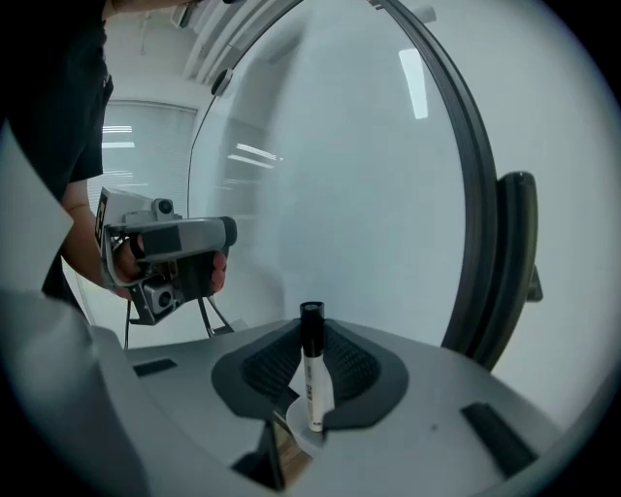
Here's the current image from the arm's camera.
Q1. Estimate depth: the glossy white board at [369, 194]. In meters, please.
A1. 0.104 meters

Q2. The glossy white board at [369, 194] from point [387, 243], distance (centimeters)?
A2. 3.9 centimeters

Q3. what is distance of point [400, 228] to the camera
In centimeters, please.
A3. 9.3 centimeters

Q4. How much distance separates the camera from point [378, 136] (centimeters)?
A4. 9.0 centimeters

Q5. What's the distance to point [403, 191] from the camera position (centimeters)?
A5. 8.8 centimeters

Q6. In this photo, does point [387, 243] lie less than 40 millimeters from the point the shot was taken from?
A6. no

